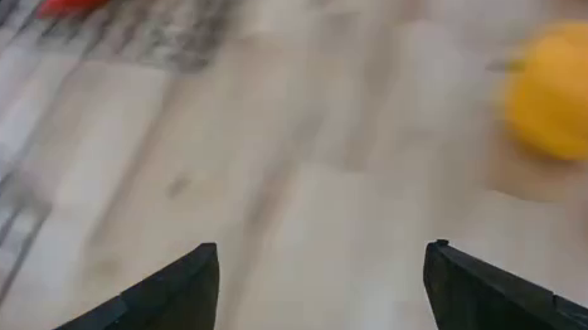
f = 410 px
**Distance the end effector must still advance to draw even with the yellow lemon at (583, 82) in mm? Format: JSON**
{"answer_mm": 147}

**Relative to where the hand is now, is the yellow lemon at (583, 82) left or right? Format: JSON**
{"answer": "right"}

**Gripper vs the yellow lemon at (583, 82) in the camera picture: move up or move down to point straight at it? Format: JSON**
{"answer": "up"}

